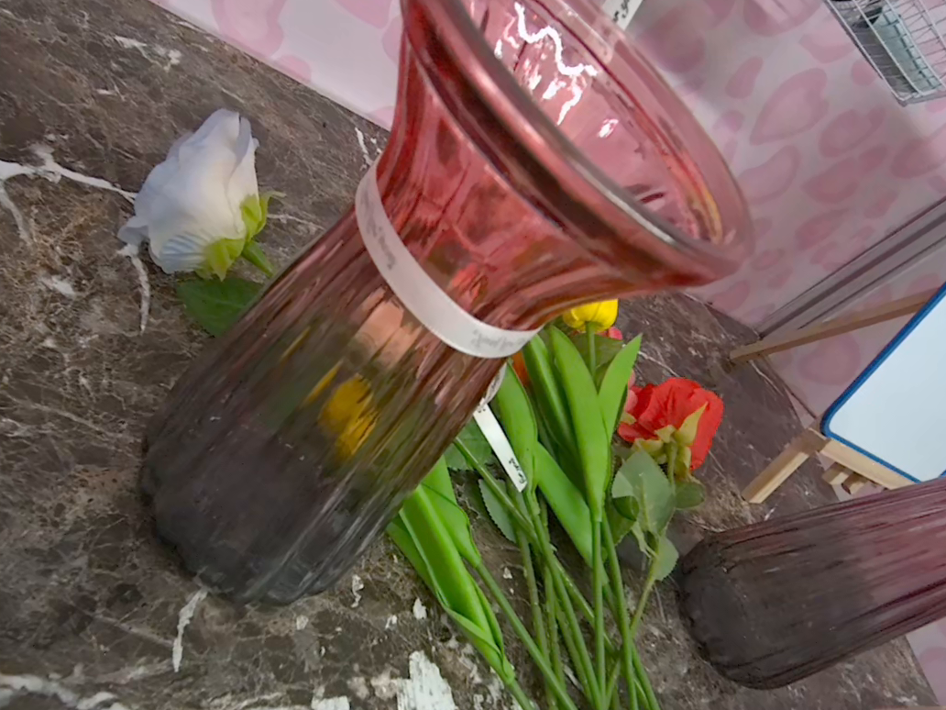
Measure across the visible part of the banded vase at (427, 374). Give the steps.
Actual size ~ 20.5 cm
Opposite edges: (314, 593), (612, 20)
Size in the image = sqrt((612 - 314)**2 + (593 - 20)**2) = 646 px
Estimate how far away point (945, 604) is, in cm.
34.8
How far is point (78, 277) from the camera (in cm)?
29.2
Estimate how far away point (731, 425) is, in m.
0.631
